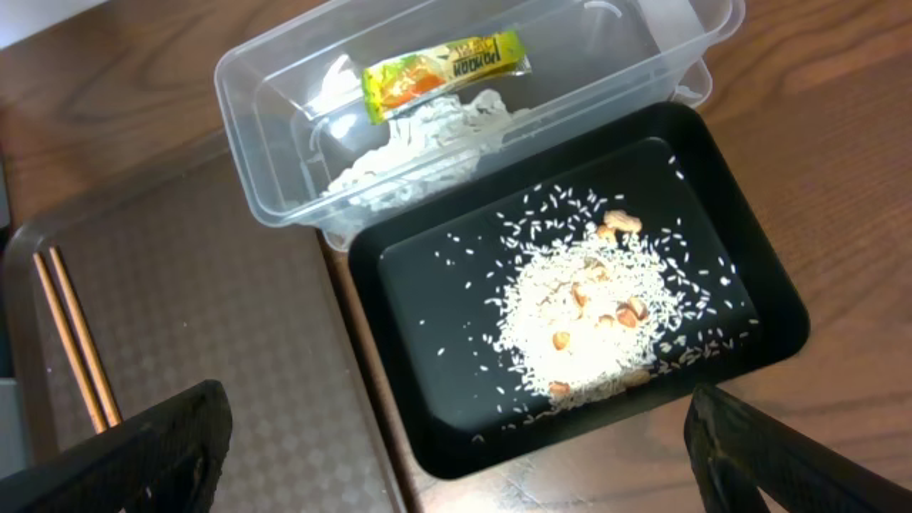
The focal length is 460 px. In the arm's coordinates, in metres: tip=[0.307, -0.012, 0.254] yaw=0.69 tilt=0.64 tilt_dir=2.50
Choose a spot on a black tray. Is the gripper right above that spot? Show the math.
Black tray: at (413, 385)
Where the gripper would land: (513, 365)
Offset right in the picture ≈ -0.077 m
Offset up in the picture ≈ -0.016 m
Picture right, in the arm's axes = (cos(yaw), sin(yaw)) = (cos(0.69), sin(0.69)) = (0.771, 0.637)
Picture up, in the arm's axes = (-sin(yaw), cos(yaw)) = (-0.637, 0.771)
Move = offset right · picture right + offset up · picture up = -0.077 · (0.771, 0.637) + (-0.016) · (-0.637, 0.771) = (-0.049, -0.061) m
New position = tip + move = (0.307, -0.012) + (-0.049, -0.061) = (0.258, -0.073) m
Distance to move = √((-0.049)² + (-0.061)²) = 0.078 m
Lined up (within 0.02 m)? 0.078 ≥ 0.02, so no
